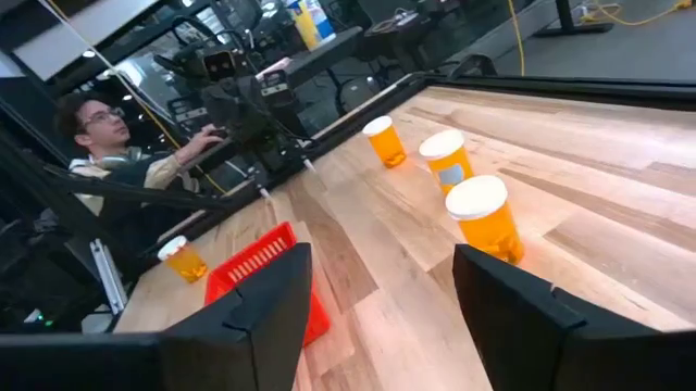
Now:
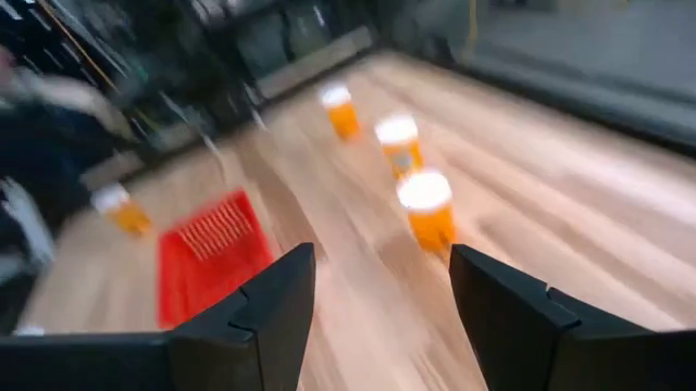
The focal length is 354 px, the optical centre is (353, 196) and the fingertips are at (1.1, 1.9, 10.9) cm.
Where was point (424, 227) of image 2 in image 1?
[480, 239]
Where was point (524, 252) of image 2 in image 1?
[611, 257]
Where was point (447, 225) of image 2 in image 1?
[509, 236]
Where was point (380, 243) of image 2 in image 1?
[433, 265]
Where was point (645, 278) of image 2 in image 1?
out of view
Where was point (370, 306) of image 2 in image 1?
[425, 336]
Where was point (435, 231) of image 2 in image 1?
[495, 244]
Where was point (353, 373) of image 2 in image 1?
out of view
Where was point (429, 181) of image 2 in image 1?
[479, 183]
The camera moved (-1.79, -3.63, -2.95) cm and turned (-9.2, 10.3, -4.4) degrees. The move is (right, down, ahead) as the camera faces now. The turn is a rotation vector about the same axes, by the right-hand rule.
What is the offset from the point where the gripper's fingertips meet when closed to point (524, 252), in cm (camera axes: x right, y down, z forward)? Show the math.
In image 1: (611, 257)
Lens distortion: small
Without the rotation = (611, 257) rotated by (9.2, -10.3, 4.4) degrees = (518, 211)
Shift in y = 211 - 252 = -41 px
Pixels from centre = 211 - 196 = 15 px
Depth = (focal length * move down - pixels from centre * move ahead) / shift = (354 * (-3.63) - 15 * (-2.95)) / (-41) = (-1285.02 - (-44.25)) / (-41) = -1240.77 / (-41) = 30.3 cm
Right of the camera ~ 14.8 cm
Down from the camera ~ 4.9 cm
Offset = (right, down, depth) - fingertips = (14.8, 4.9, 30.3) - (1.1, 1.9, 10.9) = (13.7, 3.0, 19.4) cm
Between the fingers? no
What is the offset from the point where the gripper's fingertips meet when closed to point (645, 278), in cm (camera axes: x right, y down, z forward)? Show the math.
In image 1: out of view, so can't triangulate
Estimated depth ~ 25.2 cm
Right of the camera ~ 21.1 cm
Down from the camera ~ 5.9 cm
Offset = (right, down, depth) - fingertips = (21.1, 5.9, 25.2) - (1.1, 1.9, 10.9) = (20.0, 4.0, 14.3) cm
Between the fingers? no
